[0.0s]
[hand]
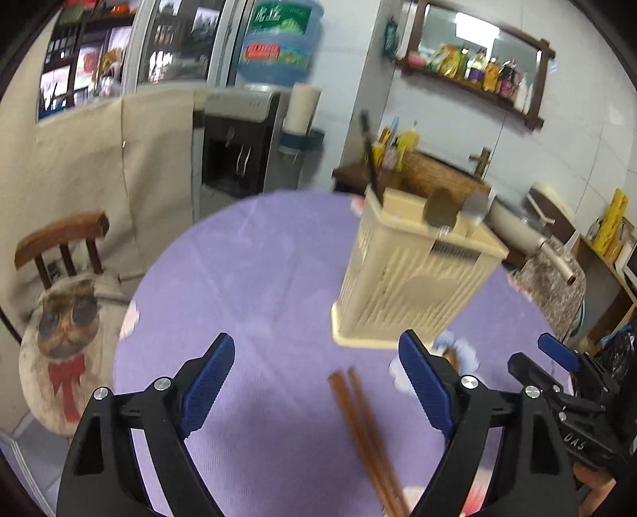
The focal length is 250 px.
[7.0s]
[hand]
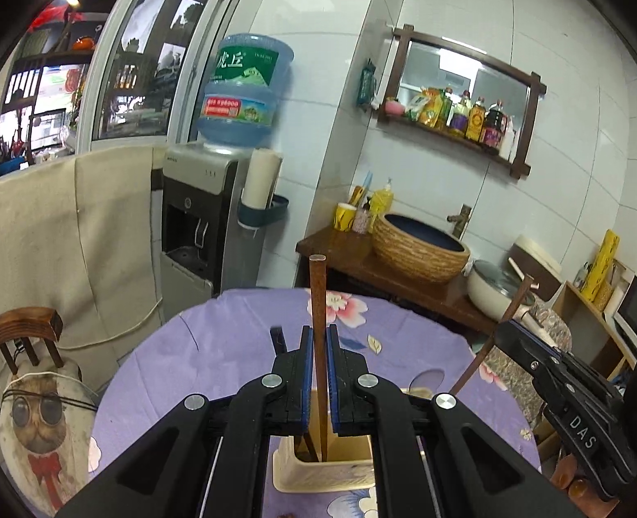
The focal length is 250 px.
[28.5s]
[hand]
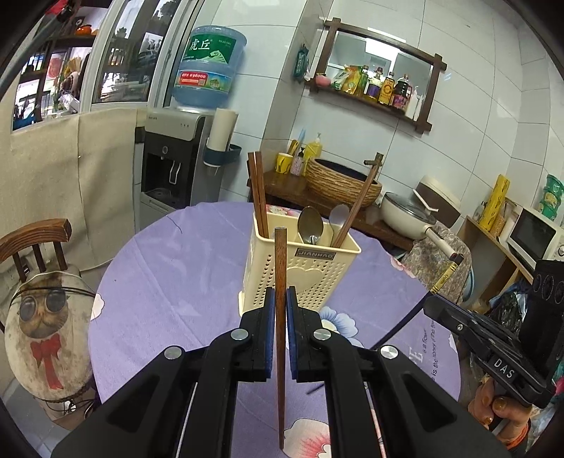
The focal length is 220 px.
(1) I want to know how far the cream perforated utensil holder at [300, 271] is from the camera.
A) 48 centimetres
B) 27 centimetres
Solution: B
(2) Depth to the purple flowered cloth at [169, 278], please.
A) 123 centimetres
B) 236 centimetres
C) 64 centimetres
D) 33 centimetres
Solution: D
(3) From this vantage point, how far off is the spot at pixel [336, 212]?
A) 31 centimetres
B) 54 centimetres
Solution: A
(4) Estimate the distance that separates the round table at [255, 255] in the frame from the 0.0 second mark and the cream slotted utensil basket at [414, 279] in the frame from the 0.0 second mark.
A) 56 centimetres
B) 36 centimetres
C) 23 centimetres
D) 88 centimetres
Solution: C
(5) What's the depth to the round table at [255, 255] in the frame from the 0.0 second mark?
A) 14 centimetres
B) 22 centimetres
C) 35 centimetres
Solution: C
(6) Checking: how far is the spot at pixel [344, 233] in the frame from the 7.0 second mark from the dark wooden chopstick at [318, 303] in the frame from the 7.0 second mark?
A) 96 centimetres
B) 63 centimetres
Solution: A
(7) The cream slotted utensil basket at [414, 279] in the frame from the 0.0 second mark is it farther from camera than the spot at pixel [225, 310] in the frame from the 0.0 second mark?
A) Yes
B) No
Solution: B
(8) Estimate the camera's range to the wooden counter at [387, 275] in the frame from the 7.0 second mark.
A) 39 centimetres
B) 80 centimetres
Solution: B
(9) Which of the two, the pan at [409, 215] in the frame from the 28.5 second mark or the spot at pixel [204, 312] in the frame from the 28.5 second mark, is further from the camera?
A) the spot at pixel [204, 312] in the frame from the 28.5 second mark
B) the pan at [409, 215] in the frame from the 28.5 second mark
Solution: B
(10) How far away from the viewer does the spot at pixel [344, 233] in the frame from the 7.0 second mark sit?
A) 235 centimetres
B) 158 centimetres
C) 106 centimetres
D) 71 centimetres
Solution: C
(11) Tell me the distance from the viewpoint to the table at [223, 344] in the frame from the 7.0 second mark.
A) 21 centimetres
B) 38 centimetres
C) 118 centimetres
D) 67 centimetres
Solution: B
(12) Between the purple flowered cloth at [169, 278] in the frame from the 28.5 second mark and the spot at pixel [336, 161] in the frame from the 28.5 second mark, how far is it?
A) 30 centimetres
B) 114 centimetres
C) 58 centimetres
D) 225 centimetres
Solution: B
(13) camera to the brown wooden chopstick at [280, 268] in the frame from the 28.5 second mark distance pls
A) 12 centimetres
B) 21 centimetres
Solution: A
